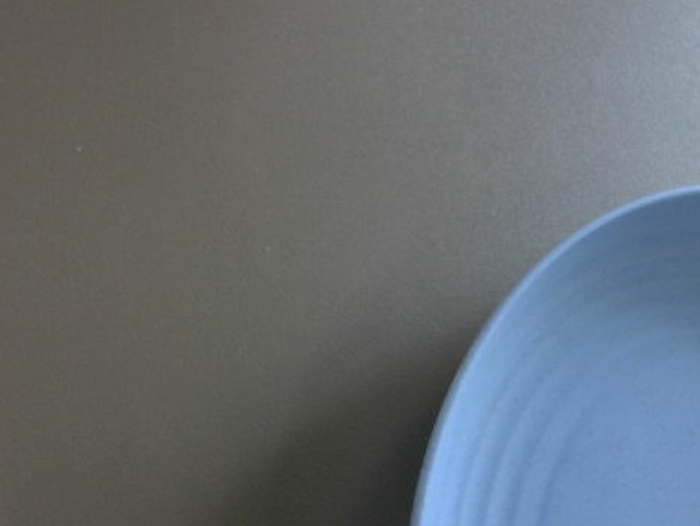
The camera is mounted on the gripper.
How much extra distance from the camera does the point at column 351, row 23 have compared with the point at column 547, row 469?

3.3 cm

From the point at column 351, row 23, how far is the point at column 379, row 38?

0.9 cm

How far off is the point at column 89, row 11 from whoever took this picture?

18.7 cm

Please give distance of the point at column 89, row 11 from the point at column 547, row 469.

16.9 cm

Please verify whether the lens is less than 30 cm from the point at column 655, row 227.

yes

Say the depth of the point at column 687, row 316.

19.8 cm

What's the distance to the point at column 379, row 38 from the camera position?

21.0 cm

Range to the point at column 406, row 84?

20.8 cm

